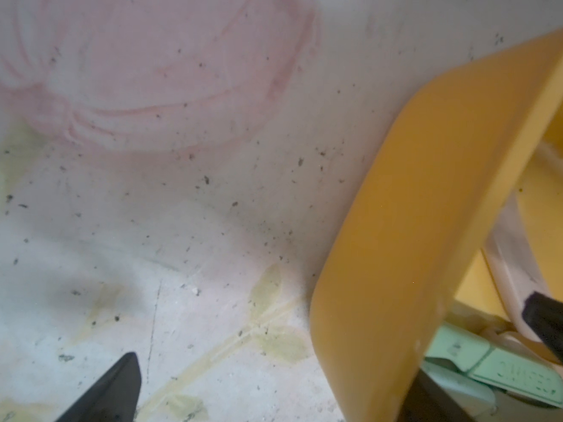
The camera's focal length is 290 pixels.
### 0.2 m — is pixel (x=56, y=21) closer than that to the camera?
Yes.

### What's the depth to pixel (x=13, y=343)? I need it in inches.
3.8 in.

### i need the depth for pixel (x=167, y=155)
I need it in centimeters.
10.1 cm.

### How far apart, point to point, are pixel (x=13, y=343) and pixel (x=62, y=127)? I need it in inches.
2.9 in.

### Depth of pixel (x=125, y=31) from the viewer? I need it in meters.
0.089 m.

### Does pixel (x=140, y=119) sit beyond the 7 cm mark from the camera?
Yes.

